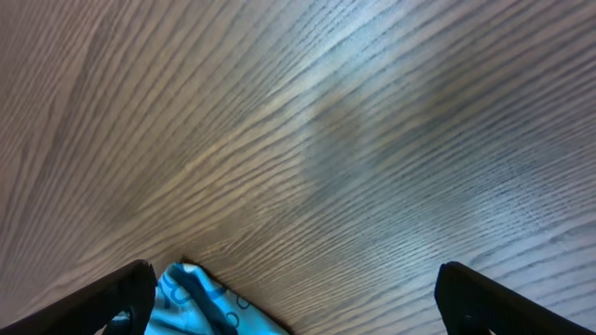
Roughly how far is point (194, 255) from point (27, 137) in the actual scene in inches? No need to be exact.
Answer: 8 inches
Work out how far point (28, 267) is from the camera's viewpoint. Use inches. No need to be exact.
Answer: 15 inches
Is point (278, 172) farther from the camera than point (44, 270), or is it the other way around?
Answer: point (44, 270)
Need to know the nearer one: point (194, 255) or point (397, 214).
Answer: point (397, 214)
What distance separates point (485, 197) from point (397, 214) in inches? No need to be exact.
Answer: 2 inches
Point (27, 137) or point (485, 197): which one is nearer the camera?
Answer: point (485, 197)
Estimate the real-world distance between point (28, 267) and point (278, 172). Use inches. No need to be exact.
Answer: 15 inches
